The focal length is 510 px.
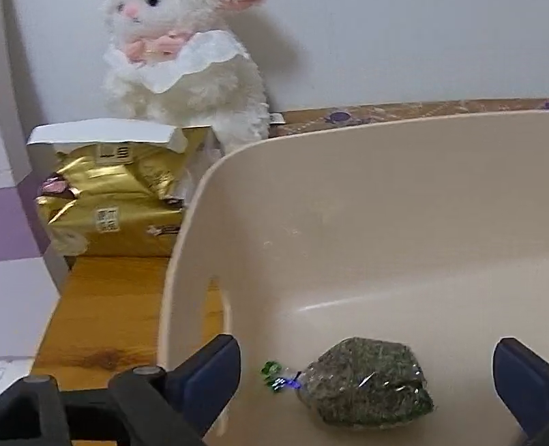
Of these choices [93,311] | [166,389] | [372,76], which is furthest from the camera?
[372,76]

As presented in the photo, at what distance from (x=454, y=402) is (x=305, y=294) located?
0.12 metres

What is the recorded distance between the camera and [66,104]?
57.0 centimetres

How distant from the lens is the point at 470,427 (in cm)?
23.9

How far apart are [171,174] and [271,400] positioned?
0.18 meters

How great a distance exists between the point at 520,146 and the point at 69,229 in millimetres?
333

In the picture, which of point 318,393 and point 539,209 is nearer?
point 318,393

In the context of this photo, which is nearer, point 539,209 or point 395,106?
point 539,209

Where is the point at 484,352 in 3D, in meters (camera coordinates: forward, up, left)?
(0.274, -0.077, -0.121)

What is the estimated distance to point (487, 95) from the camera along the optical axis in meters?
0.54

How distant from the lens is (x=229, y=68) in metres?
0.42

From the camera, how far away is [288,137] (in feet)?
0.87

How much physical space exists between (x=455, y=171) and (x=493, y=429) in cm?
14.7

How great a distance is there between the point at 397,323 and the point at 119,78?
31.3cm

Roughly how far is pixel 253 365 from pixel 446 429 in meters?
0.11

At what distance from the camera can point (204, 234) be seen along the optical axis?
23.1cm

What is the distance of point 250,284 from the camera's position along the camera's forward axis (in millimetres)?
287

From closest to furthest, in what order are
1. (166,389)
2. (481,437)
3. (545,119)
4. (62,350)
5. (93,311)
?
(166,389) → (481,437) → (545,119) → (62,350) → (93,311)

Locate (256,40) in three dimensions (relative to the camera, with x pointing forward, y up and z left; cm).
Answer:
(52.1, 19.3, 2.4)

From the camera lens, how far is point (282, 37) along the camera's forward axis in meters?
0.52

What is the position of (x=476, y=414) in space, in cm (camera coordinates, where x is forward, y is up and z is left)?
(24.5, -10.4, -10.5)

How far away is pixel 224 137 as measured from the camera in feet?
1.44

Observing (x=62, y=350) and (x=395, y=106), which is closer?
(x=62, y=350)
